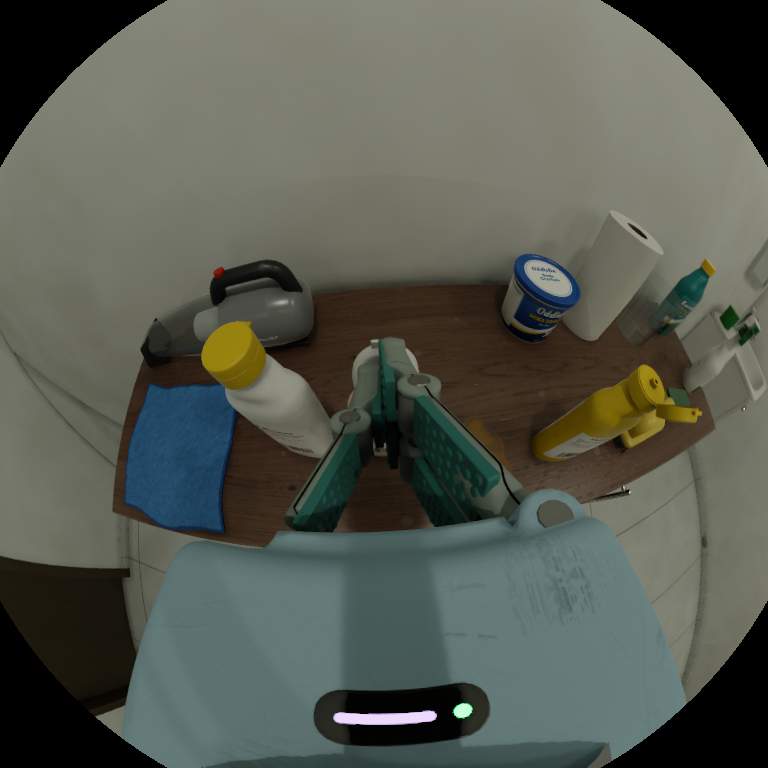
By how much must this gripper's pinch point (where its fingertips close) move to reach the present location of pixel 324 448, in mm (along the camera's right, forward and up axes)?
(-66, 154, -68)

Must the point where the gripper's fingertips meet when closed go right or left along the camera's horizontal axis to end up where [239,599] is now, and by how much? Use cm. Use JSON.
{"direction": "left", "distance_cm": 2.0}

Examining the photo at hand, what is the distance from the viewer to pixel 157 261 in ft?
1.08

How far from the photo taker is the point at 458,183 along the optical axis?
0.985 feet

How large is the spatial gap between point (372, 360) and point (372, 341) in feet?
0.03

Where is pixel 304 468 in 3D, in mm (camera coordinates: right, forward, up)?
(-102, 319, -108)

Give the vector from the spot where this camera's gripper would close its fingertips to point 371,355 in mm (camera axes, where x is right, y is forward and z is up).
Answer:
(-6, 10, 19)

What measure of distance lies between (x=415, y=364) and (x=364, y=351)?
2.9 cm

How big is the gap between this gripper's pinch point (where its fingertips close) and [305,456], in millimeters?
239

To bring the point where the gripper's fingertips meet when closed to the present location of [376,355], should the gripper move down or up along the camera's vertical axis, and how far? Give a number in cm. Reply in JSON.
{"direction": "up", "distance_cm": 1.9}

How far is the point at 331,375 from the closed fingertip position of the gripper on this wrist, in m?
0.26

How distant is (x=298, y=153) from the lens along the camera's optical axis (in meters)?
0.24

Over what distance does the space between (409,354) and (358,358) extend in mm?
28

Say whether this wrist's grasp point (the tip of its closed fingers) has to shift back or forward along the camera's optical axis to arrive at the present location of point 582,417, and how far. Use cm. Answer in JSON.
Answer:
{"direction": "forward", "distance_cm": 8.1}

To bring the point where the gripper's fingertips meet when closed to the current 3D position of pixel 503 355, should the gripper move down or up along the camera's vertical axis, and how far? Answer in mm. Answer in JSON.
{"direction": "up", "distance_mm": 49}

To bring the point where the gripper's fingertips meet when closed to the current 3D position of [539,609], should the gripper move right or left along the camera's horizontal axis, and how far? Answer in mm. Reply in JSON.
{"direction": "right", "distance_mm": 21}

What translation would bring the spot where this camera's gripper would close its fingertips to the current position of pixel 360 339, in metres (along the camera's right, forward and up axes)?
(-0.036, 0.279, 0.073)

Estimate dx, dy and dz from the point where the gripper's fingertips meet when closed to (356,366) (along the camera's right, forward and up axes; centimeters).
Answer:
(-1.4, 1.4, 1.3)

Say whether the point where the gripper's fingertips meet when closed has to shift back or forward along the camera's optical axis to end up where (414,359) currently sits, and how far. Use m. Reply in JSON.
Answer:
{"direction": "forward", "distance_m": 0.018}

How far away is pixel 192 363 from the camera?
0.40 meters
